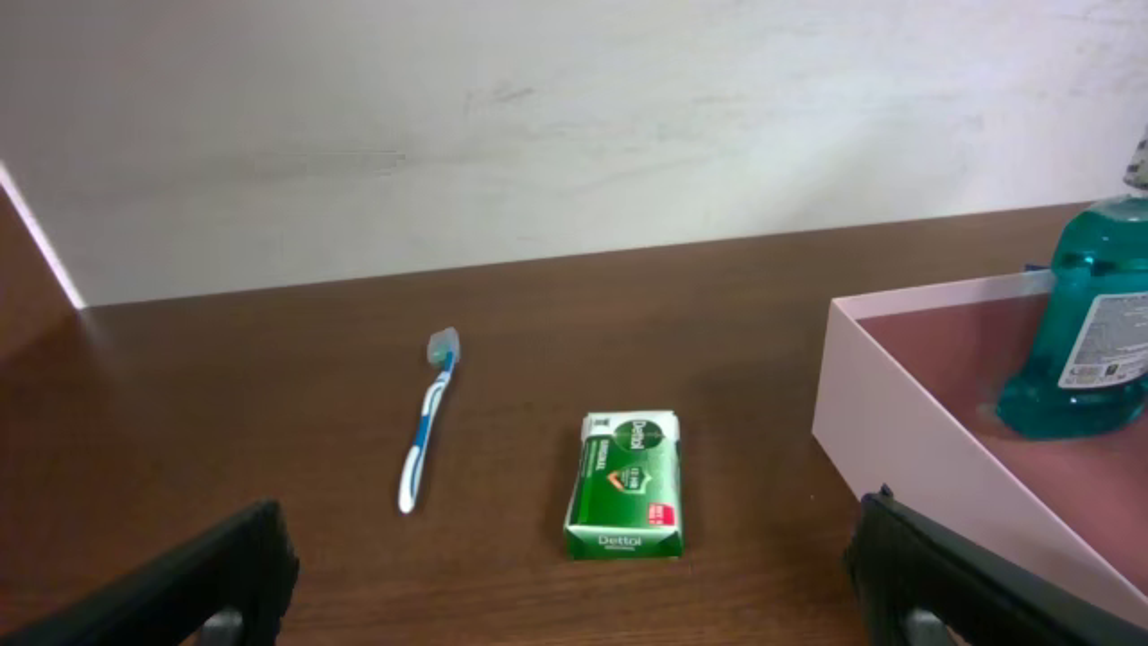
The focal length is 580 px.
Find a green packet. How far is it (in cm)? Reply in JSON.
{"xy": [623, 514], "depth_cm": 28.0}
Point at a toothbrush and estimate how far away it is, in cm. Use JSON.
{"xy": [443, 347], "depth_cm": 46.7}
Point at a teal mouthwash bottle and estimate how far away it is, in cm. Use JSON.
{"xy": [1073, 393], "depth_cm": 30.3}
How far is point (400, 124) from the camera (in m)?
0.56
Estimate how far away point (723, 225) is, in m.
0.61
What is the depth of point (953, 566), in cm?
7.1
